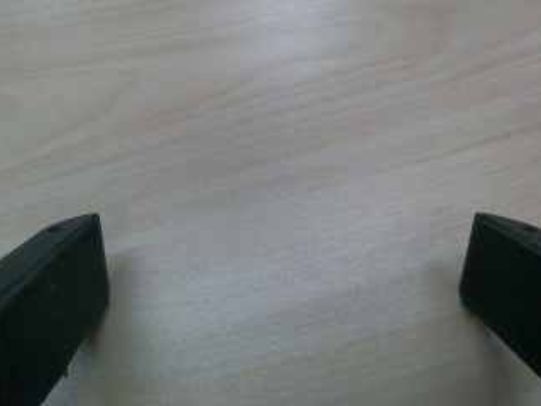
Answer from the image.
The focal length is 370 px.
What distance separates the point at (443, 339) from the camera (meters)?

0.115

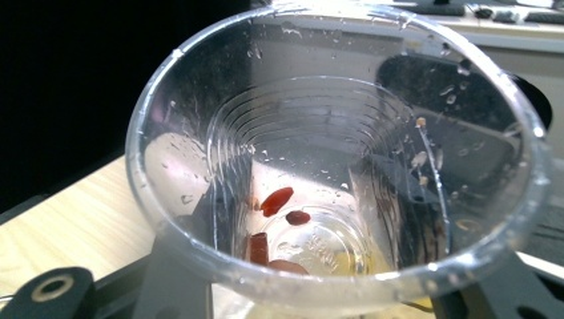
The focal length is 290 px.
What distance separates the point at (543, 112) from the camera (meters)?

0.689

